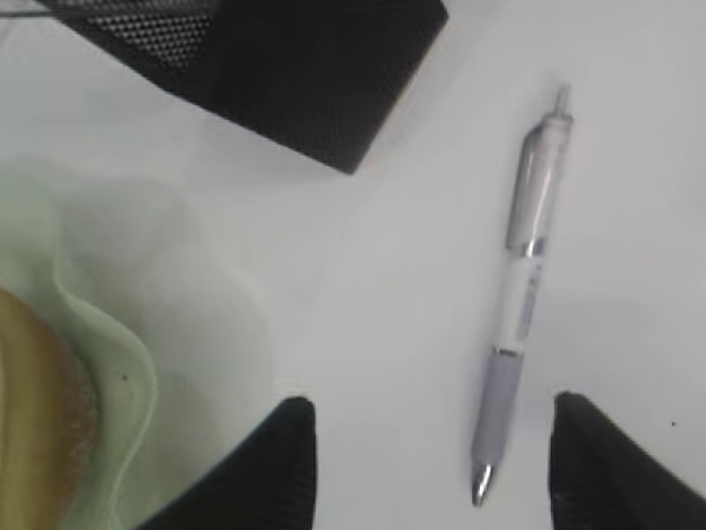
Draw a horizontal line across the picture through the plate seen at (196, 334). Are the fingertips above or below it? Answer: below
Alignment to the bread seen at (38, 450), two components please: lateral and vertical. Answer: 13.7 centimeters left / 6.8 centimeters down
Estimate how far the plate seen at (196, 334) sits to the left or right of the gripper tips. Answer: 9.5 centimeters left
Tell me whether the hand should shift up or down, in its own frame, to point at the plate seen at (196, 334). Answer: down
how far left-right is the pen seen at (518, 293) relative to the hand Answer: 3.1 centimeters right
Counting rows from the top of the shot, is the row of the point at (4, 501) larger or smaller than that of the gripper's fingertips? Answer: larger
